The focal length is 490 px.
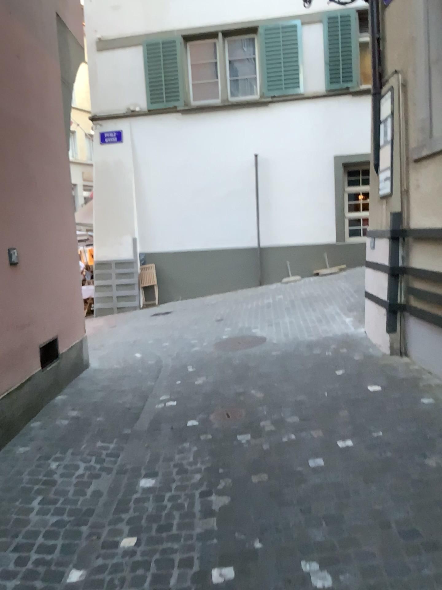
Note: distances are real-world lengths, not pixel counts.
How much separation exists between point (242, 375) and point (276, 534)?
101 inches

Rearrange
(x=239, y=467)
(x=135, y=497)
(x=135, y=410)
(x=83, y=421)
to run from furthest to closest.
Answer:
1. (x=135, y=410)
2. (x=83, y=421)
3. (x=239, y=467)
4. (x=135, y=497)

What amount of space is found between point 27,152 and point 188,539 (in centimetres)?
325

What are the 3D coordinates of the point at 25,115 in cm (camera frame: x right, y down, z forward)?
(-162, -144, 411)

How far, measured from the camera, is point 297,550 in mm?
2258

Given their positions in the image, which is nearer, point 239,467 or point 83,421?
point 239,467

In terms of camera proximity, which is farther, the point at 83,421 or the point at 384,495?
the point at 83,421

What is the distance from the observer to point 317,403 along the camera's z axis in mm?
4008

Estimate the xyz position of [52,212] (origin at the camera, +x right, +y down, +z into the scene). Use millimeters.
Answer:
(-1631, -746, 4828)

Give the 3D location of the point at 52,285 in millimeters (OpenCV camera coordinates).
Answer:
(-1559, -25, 4613)

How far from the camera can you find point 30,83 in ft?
14.1

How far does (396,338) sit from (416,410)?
55.7 inches

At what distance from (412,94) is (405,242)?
4.32 ft

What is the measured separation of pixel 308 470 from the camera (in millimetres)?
2982

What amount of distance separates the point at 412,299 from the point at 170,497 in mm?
2994

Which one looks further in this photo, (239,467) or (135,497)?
(239,467)

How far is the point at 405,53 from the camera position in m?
4.38

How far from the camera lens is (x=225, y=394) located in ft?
14.7

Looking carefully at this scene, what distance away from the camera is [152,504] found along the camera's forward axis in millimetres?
2766

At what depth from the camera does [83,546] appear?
2422 millimetres

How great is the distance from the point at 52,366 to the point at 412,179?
3.70 m

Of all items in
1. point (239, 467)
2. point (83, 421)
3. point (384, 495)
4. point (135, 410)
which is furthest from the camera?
point (135, 410)

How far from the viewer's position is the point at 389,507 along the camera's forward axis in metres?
2.52
